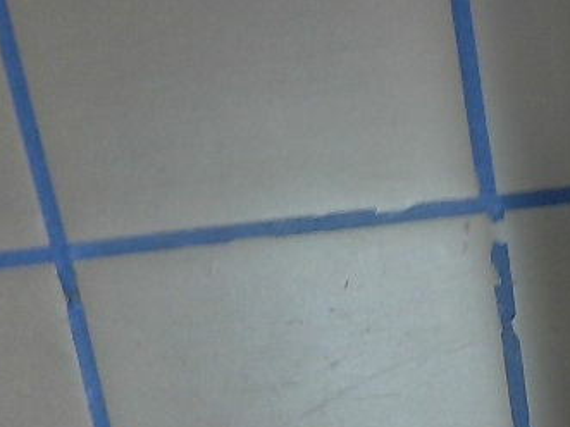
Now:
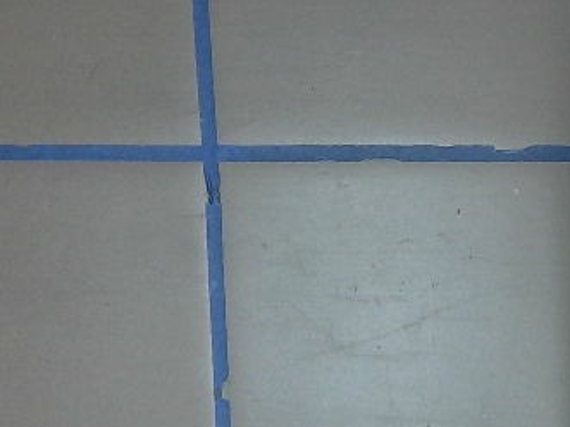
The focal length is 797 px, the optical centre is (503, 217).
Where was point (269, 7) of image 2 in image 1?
[98, 83]
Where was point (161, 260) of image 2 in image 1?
[29, 374]
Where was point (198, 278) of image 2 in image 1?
[73, 388]
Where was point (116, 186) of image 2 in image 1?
out of view
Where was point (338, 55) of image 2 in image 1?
[185, 128]
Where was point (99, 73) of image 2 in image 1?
out of view
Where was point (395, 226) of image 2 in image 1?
[279, 307]
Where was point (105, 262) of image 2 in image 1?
out of view
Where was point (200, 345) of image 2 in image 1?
out of view
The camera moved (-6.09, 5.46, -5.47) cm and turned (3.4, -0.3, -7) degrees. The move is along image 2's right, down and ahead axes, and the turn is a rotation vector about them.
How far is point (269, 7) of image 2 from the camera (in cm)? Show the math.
Match in image 1: (98, 83)
Lens distortion: small
With the camera's turn undone = (98, 83) rotated by (-3.4, 0.3, 7) degrees = (123, 84)
Disparity in x = 123 − 269 = -146 px
Pixels from centre = 123 − 503 = -380 px
Depth = (focal length × move right − pixels from centre × move ahead) ÷ disparity = (797 × (-6.09) − (-380) × (-5.47)) ÷ (-146) = (-4853.73 − 2078.6) ÷ (-146) = -6932.33 ÷ (-146) = 47.5 cm
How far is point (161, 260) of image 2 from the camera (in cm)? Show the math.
Match in image 1: (29, 374)
Lens distortion: small
With the camera's turn undone = (29, 374) rotated by (-3.4, 0.3, 7) degrees = (11, 363)
Disparity in x = 11 − 161 = -150 px
Pixels from centre = 11 − 503 = -492 px
Depth = (focal length × move right − pixels from centre × move ahead) ÷ disparity = (797 × (-6.09) − (-492) × (-5.47)) ÷ (-150) = (-4853.73 − 2691.24) ÷ (-150) = -7544.97 ÷ (-150) = 50.3 cm
